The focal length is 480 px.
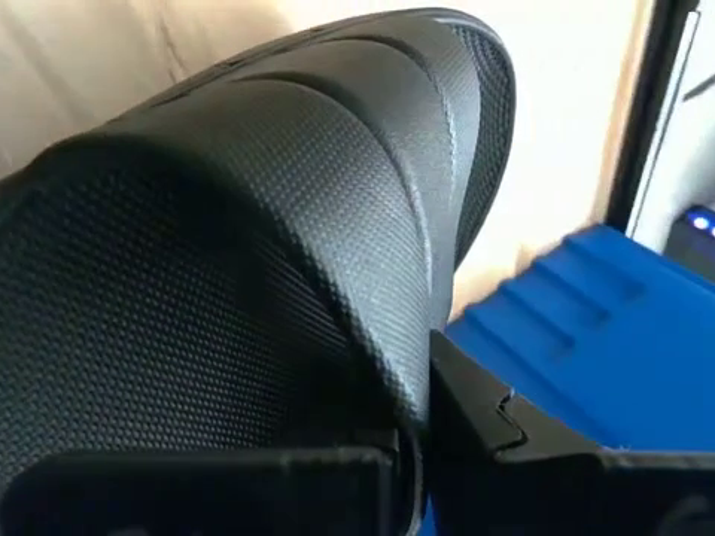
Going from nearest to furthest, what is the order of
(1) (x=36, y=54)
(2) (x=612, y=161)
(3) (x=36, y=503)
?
(3) (x=36, y=503) < (1) (x=36, y=54) < (2) (x=612, y=161)

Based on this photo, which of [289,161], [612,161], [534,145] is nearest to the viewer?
[289,161]

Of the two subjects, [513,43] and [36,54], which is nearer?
[36,54]

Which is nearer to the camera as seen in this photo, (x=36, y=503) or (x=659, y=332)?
(x=36, y=503)

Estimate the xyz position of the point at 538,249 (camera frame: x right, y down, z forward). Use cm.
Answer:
(12.4, -1.3, 32.6)

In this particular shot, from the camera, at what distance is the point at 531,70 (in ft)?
0.732

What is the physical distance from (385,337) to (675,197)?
3.419m

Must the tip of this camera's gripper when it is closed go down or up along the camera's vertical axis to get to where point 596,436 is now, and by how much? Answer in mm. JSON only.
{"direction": "down", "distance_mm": 63}

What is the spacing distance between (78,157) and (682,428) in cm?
27.4

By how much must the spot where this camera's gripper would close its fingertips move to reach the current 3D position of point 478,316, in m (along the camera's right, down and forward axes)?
(0.062, 0.010, 0.187)

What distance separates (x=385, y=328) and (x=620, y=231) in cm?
35.3

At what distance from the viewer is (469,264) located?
28.8cm

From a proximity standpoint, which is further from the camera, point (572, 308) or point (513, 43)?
point (572, 308)

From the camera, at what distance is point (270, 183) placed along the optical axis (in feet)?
0.207

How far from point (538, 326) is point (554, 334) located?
1.0 centimetres

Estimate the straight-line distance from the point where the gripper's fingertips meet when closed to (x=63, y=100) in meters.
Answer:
0.112

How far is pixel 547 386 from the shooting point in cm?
25.7

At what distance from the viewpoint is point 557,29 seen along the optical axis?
0.715ft

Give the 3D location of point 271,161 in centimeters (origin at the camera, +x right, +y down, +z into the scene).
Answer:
(-1.1, -1.4, 6.5)

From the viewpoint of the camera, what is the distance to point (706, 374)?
25.0 cm

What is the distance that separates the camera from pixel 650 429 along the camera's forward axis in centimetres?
23.2

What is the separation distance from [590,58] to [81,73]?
23.1cm

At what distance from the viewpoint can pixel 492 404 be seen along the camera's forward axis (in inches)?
2.73

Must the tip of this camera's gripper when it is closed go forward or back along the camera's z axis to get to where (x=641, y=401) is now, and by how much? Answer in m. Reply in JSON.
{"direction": "forward", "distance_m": 0.134}

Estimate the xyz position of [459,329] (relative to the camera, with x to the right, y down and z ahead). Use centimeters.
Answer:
(6.3, 3.8, 29.4)

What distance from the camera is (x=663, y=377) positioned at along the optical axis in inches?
9.91

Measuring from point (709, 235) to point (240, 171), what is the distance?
3.760 meters
